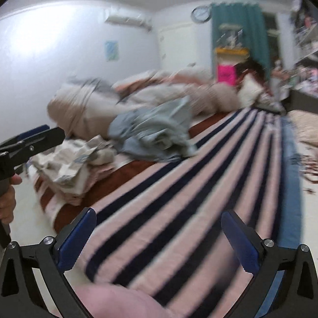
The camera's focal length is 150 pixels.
Going straight from the striped blanket @ (185, 195) to the spot at pixel (118, 55) covers 112.8 in.
Going straight from the spot at pixel (191, 247) to the spot at pixel (151, 68) covers 137.3 in.
Going straight from the spot at pixel (283, 150) to the spot at pixel (274, 82) covers 97.7 in.
Going straight from the spot at pixel (267, 70) to the spot at pixel (220, 197) covers 110.1 in.
The spot at pixel (118, 55) and the striped blanket @ (185, 195) differ in depth, and the closer of them is the striped blanket @ (185, 195).
From where the picture was taken, the spot at pixel (267, 70) is about 69.5 in away.
The camera's distance to the spot at pixel (274, 82) comes out to 73.6 in.
